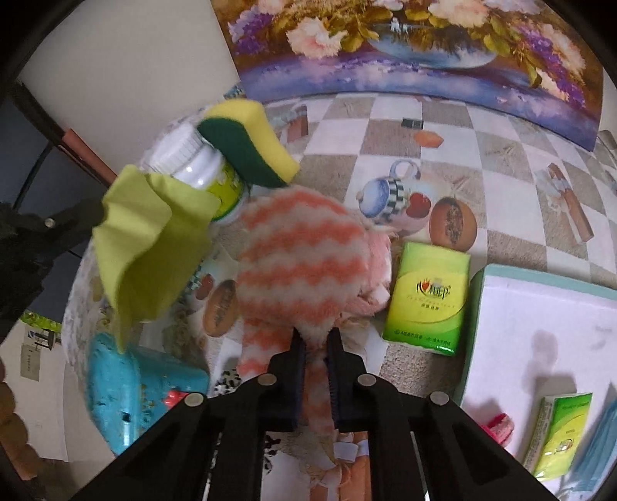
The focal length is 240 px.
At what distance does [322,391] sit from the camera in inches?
4.17

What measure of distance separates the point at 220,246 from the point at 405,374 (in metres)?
0.20

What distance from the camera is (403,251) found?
142mm

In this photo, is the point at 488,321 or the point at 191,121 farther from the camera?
the point at 191,121

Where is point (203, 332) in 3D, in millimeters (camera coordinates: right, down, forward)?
(-98, 54, 191)

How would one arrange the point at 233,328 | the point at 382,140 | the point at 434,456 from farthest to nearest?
1. the point at 382,140
2. the point at 233,328
3. the point at 434,456

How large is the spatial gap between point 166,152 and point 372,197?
0.17 meters

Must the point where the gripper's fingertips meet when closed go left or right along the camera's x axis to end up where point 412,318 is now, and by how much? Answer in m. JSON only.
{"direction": "right", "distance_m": 0.055}

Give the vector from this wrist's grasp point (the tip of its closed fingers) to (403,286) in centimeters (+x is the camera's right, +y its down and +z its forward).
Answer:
(5.2, -2.8, 0.4)

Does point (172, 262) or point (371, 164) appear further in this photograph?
point (371, 164)

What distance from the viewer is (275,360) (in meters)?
0.09

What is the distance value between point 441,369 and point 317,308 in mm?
93

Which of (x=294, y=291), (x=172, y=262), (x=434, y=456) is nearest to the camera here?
(x=434, y=456)

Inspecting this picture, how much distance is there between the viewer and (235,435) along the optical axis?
51 mm

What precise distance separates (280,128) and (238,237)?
0.558 ft

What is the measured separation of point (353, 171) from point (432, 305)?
0.470 feet

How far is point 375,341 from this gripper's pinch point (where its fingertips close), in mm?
45

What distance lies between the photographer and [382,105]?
0.24 m

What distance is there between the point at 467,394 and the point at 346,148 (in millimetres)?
240

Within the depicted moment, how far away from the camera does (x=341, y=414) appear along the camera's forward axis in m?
0.07

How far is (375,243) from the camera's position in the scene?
13.7 centimetres

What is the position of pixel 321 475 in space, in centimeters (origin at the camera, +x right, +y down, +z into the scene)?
(0.6, 14.2, 11.9)

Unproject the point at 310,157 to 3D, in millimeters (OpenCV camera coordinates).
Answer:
(-2, -122, 231)

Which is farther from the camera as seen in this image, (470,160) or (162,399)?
(470,160)

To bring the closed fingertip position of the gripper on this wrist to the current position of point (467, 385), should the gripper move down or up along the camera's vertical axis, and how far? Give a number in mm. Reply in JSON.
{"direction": "down", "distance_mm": 35}

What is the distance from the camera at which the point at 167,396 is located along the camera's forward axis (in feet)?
0.40

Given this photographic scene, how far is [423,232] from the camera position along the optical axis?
0.536ft
